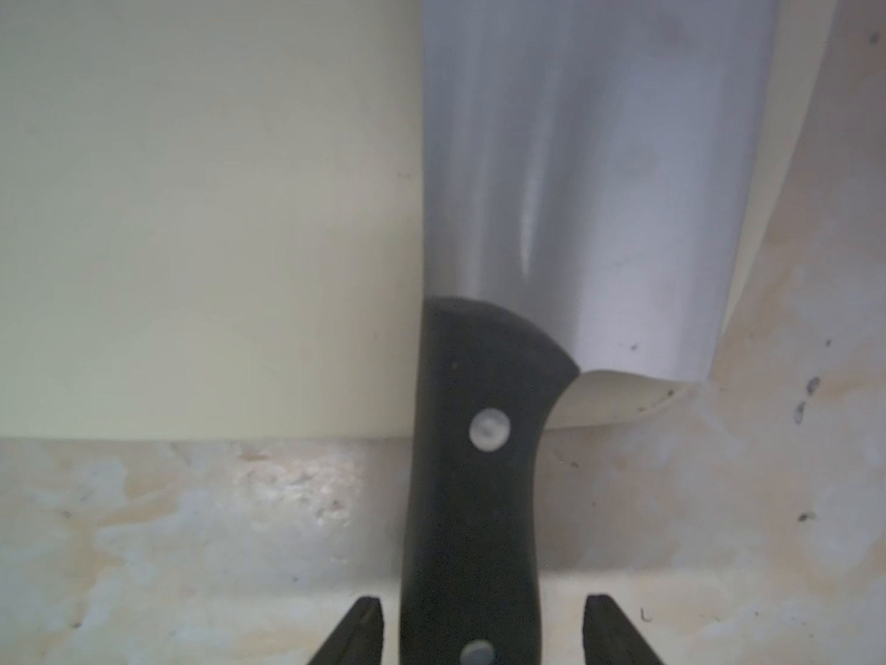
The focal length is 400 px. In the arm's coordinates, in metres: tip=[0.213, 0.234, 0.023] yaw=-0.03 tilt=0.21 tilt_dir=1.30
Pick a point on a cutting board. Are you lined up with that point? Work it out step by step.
Cutting board: pixel (166, 214)
Where the gripper would land: (485, 590)
Error right in the image ~ -0.059 m
Error up in the image ~ 0.079 m
Image right, in the arm's axes = (cos(yaw), sin(yaw)) = (cos(-0.03), sin(-0.03)) = (1.000, -0.030)
Image up, in the arm's axes = (-sin(yaw), cos(yaw)) = (0.030, 1.000)
Move = error right * image right + error up * image up = -0.059 * (1.000, -0.030) + 0.079 * (0.030, 1.000) = (-0.057, 0.081) m
New position = tip + move = (0.213, 0.234) + (-0.057, 0.081) = (0.156, 0.315) m
Length of the move = sqrt((-0.057)**2 + 0.081**2) = 0.099 m
Lined up (within 0.02 m)? 0.099 >= 0.02, so no
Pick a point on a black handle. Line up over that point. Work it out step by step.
Black handle: pixel (471, 522)
Where the gripper would land: (485, 590)
Error right in the image ~ -0.003 m
Error up in the image ~ 0.027 m
Image right, in the arm's axes = (cos(yaw), sin(yaw)) = (cos(-0.03), sin(-0.03)) = (1.000, -0.030)
Image up, in the arm's axes = (-sin(yaw), cos(yaw)) = (0.030, 1.000)
Move = error right * image right + error up * image up = -0.003 * (1.000, -0.030) + 0.027 * (0.030, 1.000) = (-0.002, 0.027) m
New position = tip + move = (0.213, 0.234) + (-0.002, 0.027) = (0.211, 0.261) m
Length of the move = sqrt((-0.002)**2 + 0.027**2) = 0.027 m
Lined up already (within 0.02 m)? 0.027 >= 0.02, so no
